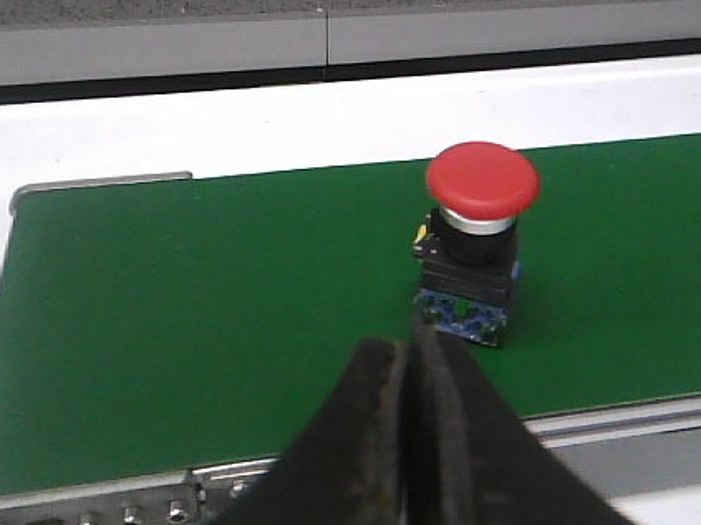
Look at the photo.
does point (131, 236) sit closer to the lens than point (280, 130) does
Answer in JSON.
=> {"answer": true}
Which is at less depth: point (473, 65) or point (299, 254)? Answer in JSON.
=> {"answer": "point (299, 254)"}
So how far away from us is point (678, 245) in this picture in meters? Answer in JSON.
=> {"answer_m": 0.353}
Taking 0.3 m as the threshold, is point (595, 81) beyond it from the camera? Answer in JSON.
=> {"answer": true}
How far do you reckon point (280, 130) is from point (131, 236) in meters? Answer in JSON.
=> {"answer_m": 0.182}
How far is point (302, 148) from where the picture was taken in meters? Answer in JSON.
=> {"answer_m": 0.507}
